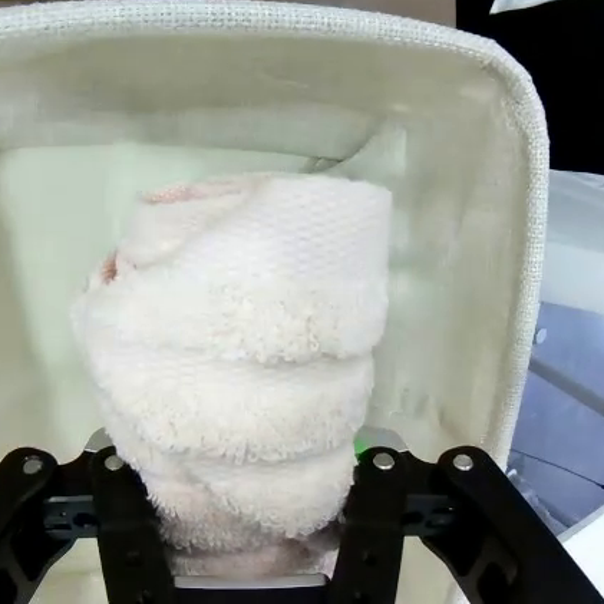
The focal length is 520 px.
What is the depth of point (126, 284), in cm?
9.8
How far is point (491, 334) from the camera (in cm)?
17.5
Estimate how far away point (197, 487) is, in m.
0.096
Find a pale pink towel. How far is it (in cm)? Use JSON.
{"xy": [236, 333], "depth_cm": 9.0}
